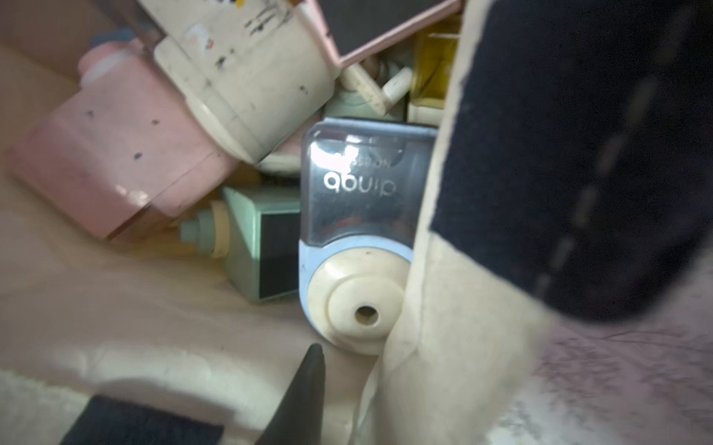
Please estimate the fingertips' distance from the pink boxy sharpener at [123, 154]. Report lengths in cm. 14.2 centimetres
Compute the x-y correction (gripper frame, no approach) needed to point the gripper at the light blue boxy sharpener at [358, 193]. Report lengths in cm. right 0.2 centimetres, up 5.3 centimetres
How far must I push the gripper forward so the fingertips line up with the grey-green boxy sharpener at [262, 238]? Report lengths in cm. 5.0 centimetres
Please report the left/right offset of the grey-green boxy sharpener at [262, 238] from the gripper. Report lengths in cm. left 4.8 centimetres
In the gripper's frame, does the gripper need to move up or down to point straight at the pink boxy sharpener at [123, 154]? up
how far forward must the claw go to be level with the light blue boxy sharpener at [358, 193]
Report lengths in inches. 1.1 inches
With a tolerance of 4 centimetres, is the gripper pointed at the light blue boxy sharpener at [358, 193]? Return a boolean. false
